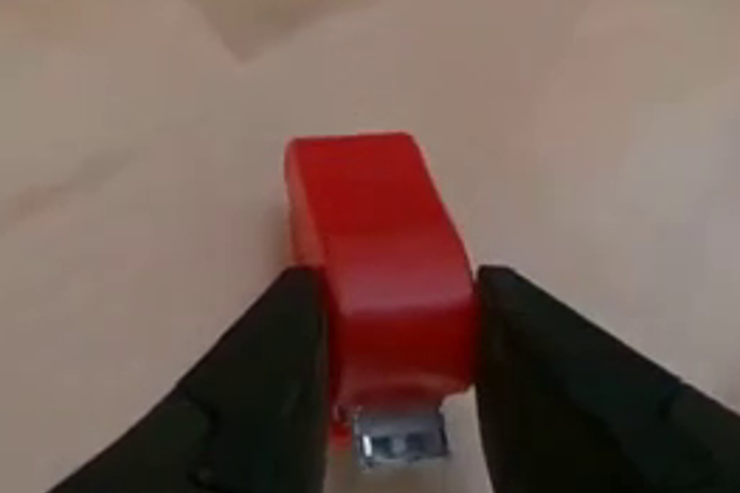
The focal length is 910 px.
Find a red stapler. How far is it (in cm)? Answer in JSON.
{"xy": [378, 266], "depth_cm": 9.9}
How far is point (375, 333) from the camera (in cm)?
9.5
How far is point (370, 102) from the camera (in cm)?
15.2
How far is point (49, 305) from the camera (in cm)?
12.2
